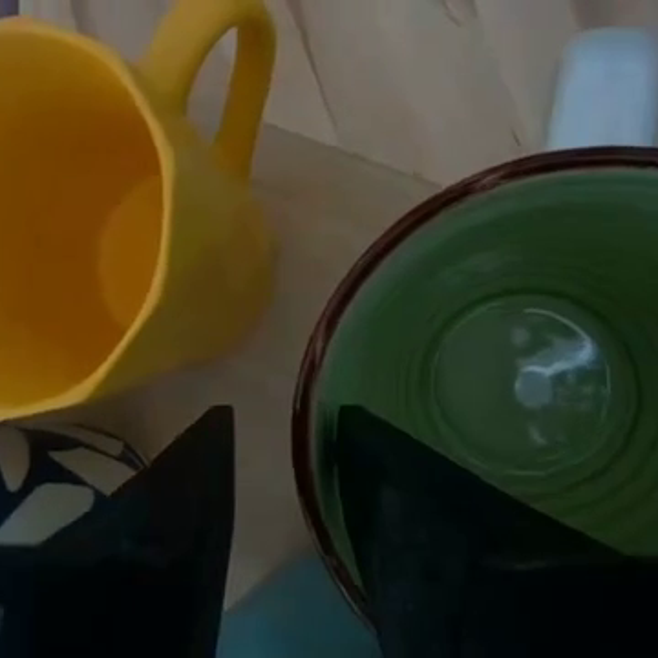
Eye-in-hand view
Query: A point further along the ray from the green mug at pixel (573, 320) past the handle at pixel (198, 33) lies on which side of the handle at pixel (198, 33), right or left?
Result: left
Query: Were the wrist camera rolled upside down about its lens axis, would the green mug at pixel (573, 320) show up to the left or right of the handle at pixel (198, 33)?
Result: left
